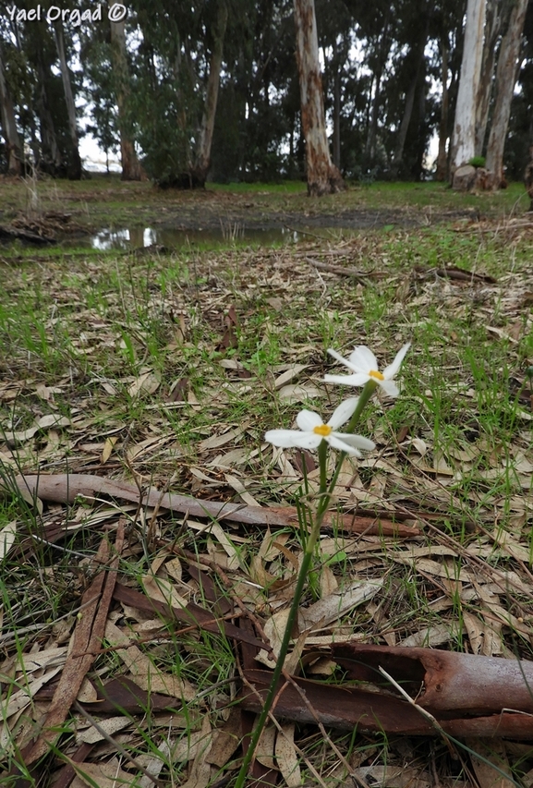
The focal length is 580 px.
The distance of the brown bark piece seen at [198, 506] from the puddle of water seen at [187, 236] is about 2323 mm.
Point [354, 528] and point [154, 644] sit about 242 mm from each other.
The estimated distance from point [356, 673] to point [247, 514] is 226 mm.
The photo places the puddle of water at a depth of 2798 mm.
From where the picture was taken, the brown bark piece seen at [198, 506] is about 675 mm away.
